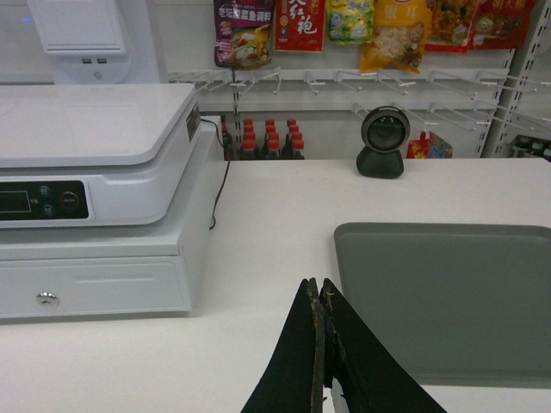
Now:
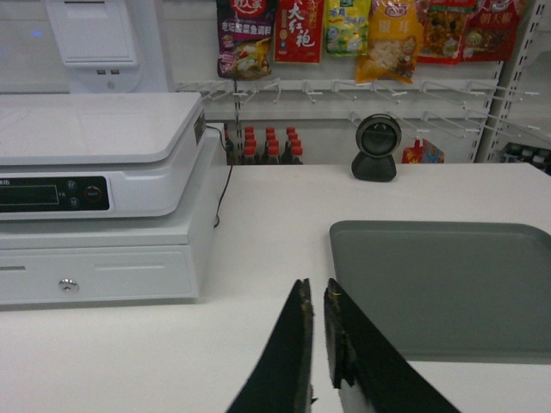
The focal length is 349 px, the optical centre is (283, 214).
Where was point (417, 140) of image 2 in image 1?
[422, 133]
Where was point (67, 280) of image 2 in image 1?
[46, 294]
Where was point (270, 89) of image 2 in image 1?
[270, 79]
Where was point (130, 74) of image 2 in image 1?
[118, 63]
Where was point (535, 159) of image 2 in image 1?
[545, 152]
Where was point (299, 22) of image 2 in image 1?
[300, 8]
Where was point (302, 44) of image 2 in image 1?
[304, 31]
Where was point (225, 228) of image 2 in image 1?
[221, 231]
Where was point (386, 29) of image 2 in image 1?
[393, 15]
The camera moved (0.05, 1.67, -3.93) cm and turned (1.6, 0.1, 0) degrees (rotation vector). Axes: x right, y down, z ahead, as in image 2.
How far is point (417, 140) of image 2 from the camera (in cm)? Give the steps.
Match in image 1: (422, 133)
Lens distortion: small
Without the rotation = (422, 133) rotated by (-1.6, -0.1, 0) degrees = (420, 143)
Parallax in x = 420 − 417 = 3 px, too small to triangulate
Depth ≈ 120.3 cm
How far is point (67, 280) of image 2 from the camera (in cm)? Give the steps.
Match in image 1: (46, 294)
Lens distortion: small
Without the rotation = (46, 294) rotated by (-1.6, -0.1, 0) degrees = (43, 304)
Parallax in x = 43 − 67 = -24 px
Pixels from centre = 43 − 283 = -240 px
Depth = (focal length × move right − pixels from centre × move ahead) / parallax = (349 × 0.05 − (-240) × (-3.93)) / (-24) = (17.45 − 943.2) / (-24) = -925.75 / (-24) = 38.6 cm
